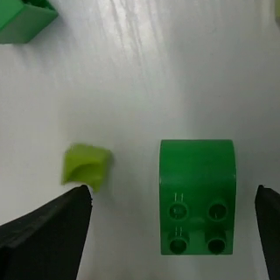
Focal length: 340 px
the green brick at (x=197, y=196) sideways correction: Right 1.1 cm
